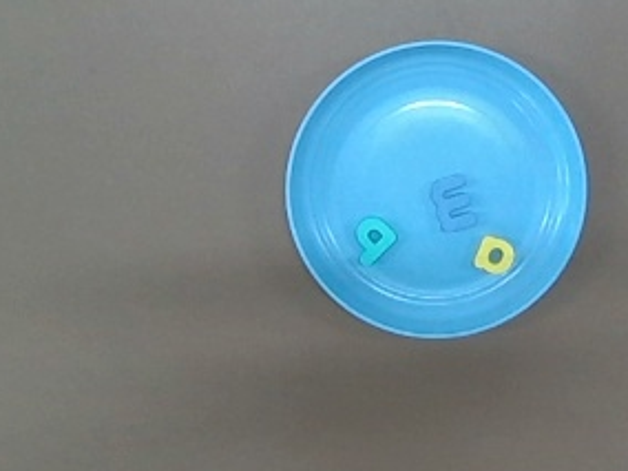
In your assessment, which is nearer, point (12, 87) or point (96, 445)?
point (12, 87)

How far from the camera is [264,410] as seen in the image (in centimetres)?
61.7

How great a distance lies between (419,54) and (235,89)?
12.5cm

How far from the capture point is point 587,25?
0.550 metres

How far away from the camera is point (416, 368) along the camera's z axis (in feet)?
1.974

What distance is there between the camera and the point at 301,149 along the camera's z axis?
56.1 centimetres

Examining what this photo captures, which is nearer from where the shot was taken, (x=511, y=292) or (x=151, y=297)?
(x=511, y=292)

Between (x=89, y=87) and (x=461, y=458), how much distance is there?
14.32 inches

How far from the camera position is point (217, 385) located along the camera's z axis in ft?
2.023

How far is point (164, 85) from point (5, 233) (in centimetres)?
15.1

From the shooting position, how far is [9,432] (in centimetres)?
63.7

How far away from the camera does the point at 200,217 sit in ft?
1.956

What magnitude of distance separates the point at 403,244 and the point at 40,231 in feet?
0.814

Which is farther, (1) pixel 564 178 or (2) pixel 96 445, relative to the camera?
(2) pixel 96 445

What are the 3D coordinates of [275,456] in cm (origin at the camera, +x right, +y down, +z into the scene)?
(-2.6, 15.7, 62.3)

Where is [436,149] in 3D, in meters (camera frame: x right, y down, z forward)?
(0.083, -0.058, 0.569)

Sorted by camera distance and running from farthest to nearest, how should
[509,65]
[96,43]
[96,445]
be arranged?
[96,445], [96,43], [509,65]

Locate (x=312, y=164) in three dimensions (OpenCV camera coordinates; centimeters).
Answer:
(0.0, -4.7, 56.8)

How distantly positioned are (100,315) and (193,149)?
134 millimetres

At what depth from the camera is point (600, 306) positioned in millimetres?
583

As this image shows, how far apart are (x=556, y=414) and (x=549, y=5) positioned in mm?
285

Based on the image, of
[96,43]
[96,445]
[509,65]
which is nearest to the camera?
[509,65]

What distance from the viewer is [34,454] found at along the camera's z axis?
0.638 meters
